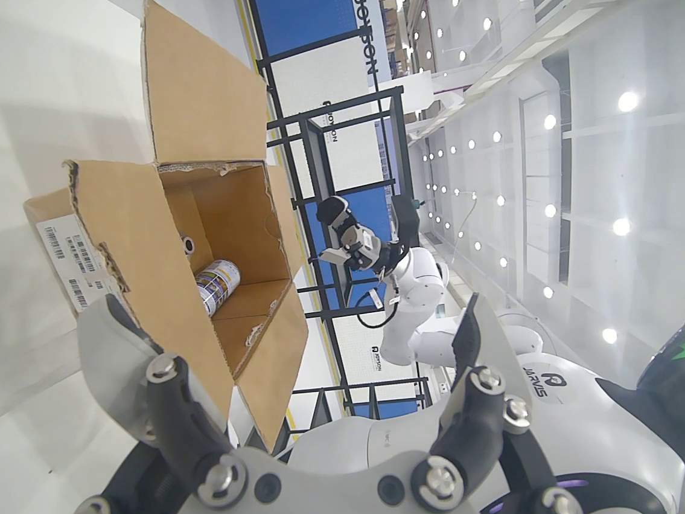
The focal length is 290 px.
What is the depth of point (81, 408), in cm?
29.8
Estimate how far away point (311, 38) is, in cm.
274.4
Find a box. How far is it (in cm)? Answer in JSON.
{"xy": [202, 111], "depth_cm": 28.4}
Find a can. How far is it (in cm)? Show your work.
Location: (218, 281)
Edge pixels: (201, 271), (229, 297)
Size in pixels = sqrt((229 - 201)^2 + (297 - 271)^2) = 38 px
Real size ≈ 6.1 cm
Distance = focal length * real size / size in pixels = 290 * 6.1 / 38 = 46.6 cm
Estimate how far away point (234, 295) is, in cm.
55.6
